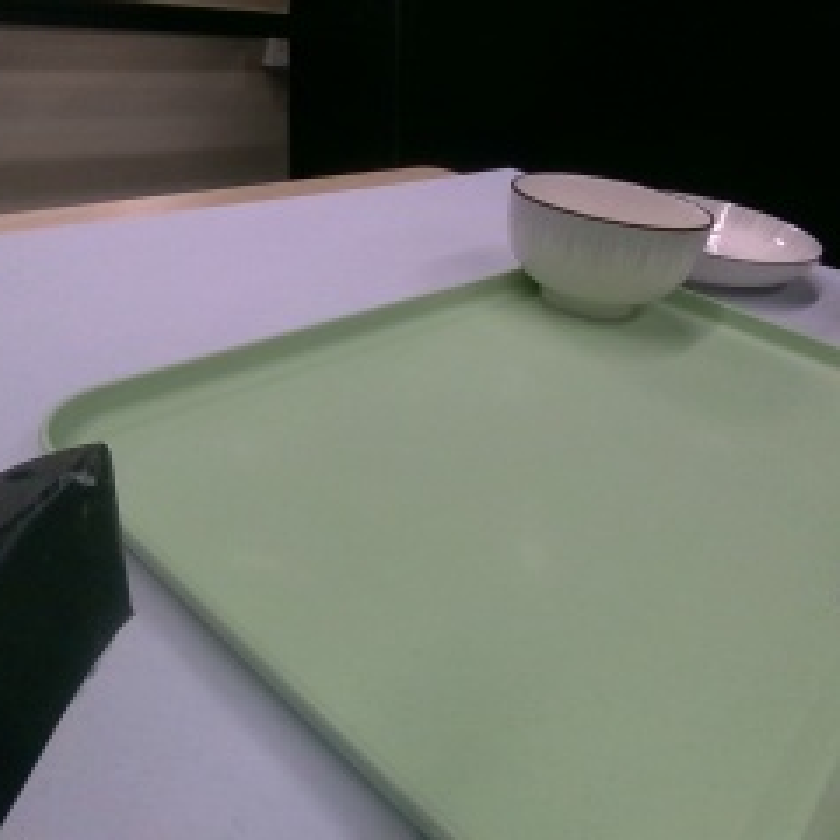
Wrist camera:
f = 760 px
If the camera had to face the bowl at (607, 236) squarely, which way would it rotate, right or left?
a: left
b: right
b
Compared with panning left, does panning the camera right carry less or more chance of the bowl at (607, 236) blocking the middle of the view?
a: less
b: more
b
